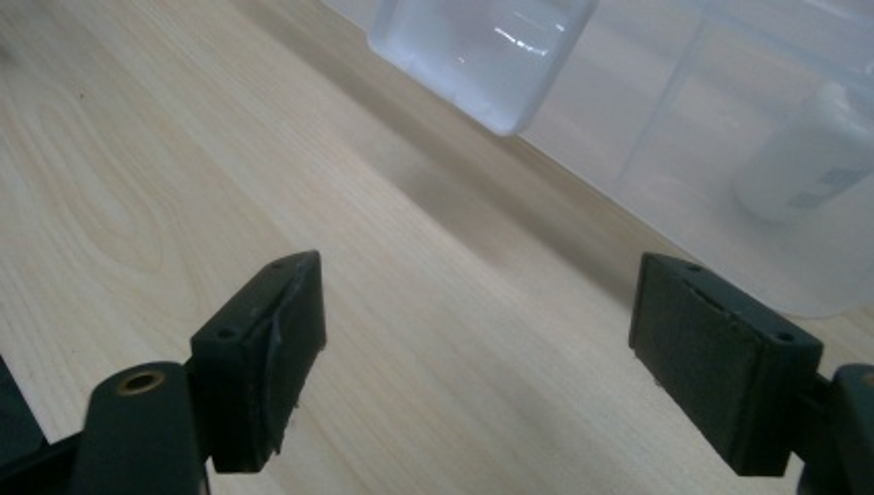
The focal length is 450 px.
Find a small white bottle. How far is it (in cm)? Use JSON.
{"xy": [811, 161], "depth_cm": 15.0}
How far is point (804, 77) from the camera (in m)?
0.212
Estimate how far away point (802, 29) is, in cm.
22.5
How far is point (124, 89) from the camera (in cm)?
23.0
